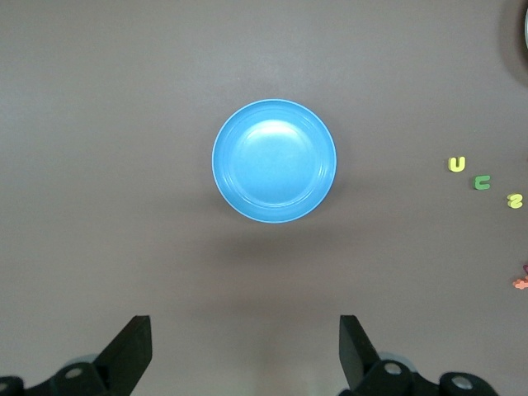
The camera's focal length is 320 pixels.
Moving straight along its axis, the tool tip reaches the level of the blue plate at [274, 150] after 36.8 centimeters.
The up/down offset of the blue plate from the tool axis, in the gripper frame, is 11.4 centimeters up.
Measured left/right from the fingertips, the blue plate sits 2.2 centimeters to the right.
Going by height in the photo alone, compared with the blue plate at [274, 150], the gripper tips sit lower.
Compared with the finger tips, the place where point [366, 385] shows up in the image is lower.
